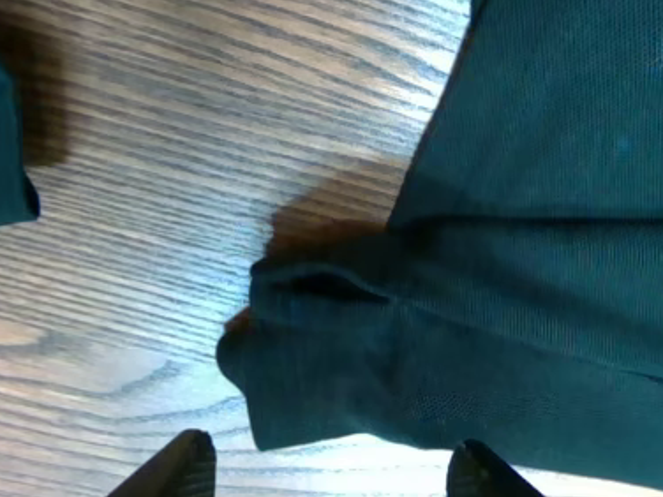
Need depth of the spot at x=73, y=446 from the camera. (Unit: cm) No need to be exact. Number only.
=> 20
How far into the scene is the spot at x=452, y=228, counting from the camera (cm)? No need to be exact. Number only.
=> 15
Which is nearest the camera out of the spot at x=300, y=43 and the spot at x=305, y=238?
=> spot at x=300, y=43
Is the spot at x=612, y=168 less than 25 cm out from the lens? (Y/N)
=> Y.
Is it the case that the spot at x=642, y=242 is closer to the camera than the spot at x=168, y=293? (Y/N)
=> Y.
